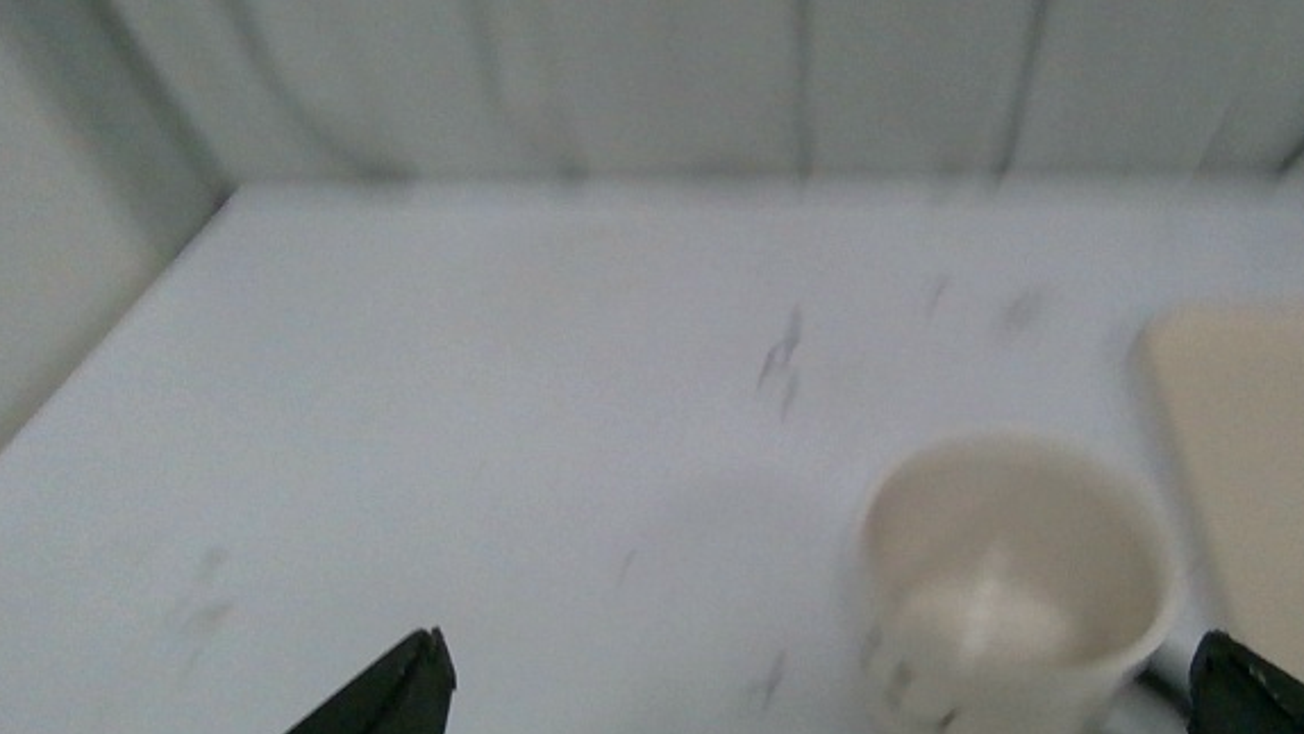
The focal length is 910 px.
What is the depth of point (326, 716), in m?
0.082
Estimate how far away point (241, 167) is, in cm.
59.4
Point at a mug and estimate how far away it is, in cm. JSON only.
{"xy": [1021, 576], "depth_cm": 34.1}
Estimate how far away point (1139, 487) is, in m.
0.383
